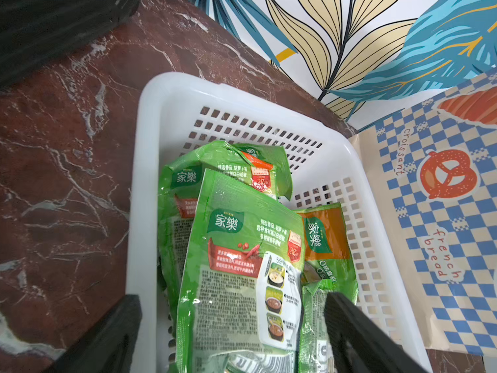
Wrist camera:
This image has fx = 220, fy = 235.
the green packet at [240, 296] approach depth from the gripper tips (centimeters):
4.4
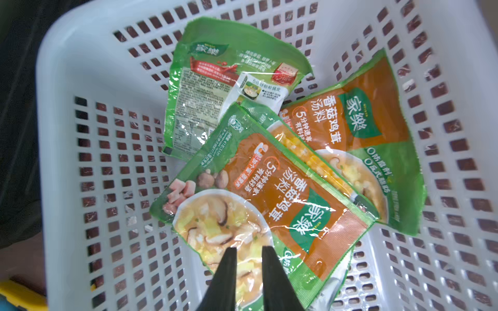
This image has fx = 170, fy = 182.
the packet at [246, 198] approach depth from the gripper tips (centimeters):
6.0
